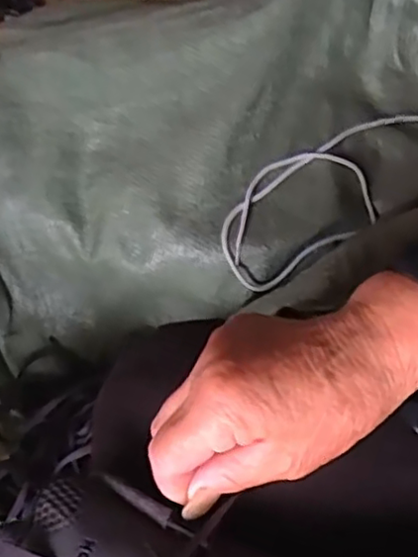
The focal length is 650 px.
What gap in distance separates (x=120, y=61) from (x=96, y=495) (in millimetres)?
571

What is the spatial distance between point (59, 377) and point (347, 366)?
573 millimetres

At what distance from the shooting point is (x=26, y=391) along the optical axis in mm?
771

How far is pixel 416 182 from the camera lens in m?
0.711

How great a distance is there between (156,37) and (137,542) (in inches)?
24.05

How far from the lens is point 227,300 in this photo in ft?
2.369

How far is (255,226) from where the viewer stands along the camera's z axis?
69.4cm

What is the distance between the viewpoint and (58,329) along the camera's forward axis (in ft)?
2.642

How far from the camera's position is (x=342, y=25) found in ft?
2.416

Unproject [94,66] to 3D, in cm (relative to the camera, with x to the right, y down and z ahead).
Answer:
(-11.5, -21.8, 75.8)

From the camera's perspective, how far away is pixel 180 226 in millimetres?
695

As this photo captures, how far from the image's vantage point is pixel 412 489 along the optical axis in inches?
12.58

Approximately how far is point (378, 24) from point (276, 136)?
18.0 cm

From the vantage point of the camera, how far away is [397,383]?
0.883ft

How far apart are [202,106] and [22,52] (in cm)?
19.6

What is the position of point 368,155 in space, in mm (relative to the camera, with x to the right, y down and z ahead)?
(177, -131, 721)

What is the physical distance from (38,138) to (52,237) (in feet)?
0.339

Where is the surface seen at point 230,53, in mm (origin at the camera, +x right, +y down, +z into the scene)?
(28, -232, 737)
